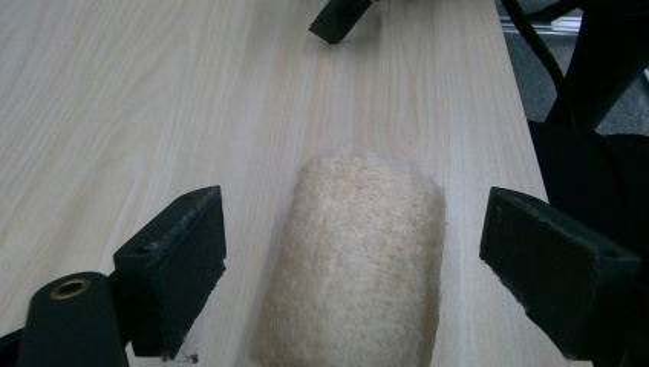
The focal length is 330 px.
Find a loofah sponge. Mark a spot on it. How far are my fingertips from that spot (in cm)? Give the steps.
Where the fingertips would meet: at (352, 205), depth ≈ 11.4 cm
Loofah sponge: at (349, 308), depth ≈ 9.6 cm
Forward = object depth - fingertip depth = 9.6 - 11.4 = -1.8 cm
Right of the fingertips ≈ -0.2 cm
Down from the fingertips ≈ 2.9 cm
Distance = sqrt(forward^2 + right^2 + down^2) = sqrt((-1.8)^2 + (-0.2)^2 + 2.9^2) = 3.4 cm
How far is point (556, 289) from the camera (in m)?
0.071
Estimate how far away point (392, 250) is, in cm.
10.8
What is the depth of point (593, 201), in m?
0.263
